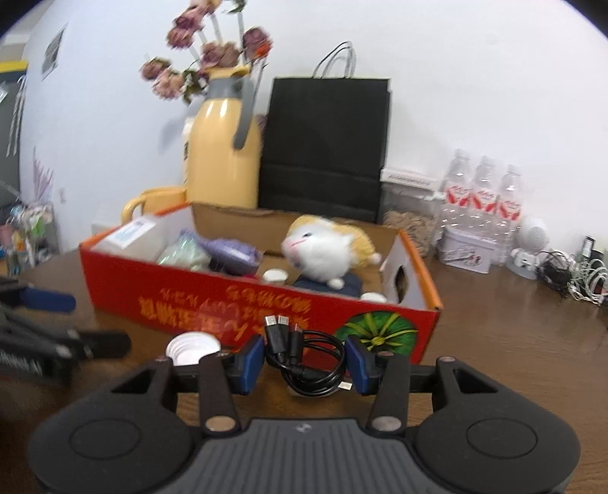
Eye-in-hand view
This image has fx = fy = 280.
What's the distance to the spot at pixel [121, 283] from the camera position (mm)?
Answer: 214 millimetres
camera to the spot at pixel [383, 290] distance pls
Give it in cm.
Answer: 34.2 centimetres
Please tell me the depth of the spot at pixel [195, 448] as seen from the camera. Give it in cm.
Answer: 4.7 centimetres
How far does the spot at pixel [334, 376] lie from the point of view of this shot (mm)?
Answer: 128 millimetres
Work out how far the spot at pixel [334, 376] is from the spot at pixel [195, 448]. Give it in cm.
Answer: 9.0 centimetres
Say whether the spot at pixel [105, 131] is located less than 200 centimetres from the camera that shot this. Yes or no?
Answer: Yes
